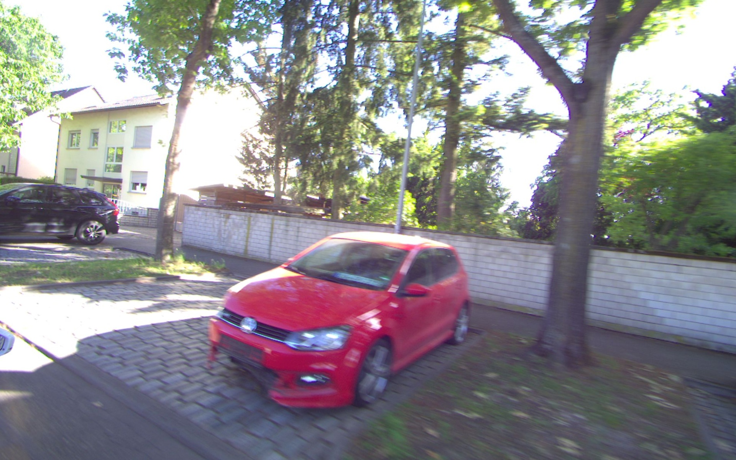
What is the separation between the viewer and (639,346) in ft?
19.6

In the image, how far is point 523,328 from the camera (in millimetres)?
6327

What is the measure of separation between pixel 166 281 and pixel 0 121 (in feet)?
57.8

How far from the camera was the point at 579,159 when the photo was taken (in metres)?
4.25

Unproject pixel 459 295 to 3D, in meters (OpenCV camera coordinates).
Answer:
(1.22, 0.72, 5.13)

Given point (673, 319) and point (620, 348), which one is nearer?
point (620, 348)

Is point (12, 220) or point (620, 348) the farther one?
point (12, 220)

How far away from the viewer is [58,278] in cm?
659

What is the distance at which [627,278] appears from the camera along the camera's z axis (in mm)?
6701

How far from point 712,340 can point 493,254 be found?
144 inches

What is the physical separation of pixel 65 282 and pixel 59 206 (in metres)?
5.93

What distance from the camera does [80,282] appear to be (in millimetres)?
6471

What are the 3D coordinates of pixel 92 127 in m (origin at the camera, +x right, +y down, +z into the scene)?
(-19.99, -7.82, 27.26)

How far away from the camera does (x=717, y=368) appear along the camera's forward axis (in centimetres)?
525

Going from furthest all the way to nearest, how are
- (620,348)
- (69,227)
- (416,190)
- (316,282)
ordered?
(416,190), (69,227), (620,348), (316,282)

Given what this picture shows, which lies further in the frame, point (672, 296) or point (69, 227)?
point (69, 227)

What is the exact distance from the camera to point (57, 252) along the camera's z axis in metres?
9.97

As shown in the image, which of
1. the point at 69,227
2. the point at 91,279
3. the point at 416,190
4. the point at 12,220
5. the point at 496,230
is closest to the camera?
the point at 91,279

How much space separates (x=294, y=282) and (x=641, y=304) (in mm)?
6240

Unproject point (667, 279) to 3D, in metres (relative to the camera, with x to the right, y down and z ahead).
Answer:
(5.05, 0.64, 6.42)

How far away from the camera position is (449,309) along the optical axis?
16.0 ft

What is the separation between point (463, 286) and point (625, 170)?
201 inches

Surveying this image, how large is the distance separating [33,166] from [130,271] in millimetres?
38017
